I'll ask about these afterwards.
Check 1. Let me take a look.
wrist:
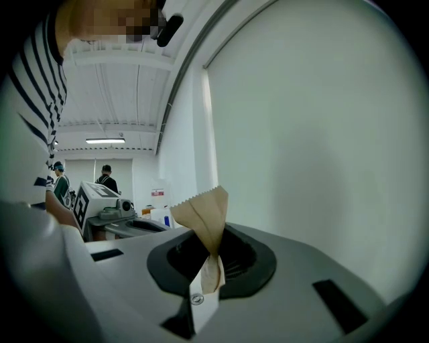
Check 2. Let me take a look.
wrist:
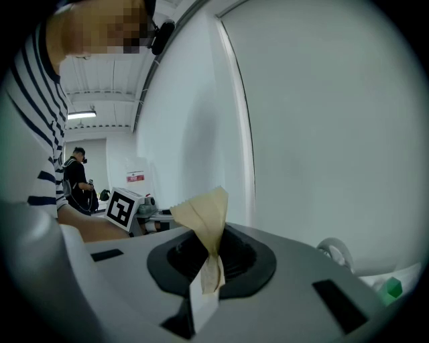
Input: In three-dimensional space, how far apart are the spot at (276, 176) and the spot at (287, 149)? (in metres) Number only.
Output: 0.10
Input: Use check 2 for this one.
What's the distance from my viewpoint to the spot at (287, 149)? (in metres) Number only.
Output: 0.30
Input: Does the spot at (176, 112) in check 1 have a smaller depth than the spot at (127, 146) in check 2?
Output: Yep
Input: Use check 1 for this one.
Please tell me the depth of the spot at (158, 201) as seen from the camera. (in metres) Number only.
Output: 1.32
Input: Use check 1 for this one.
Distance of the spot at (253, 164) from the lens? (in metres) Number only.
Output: 0.47
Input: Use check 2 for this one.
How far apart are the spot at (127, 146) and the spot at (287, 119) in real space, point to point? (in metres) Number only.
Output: 4.12
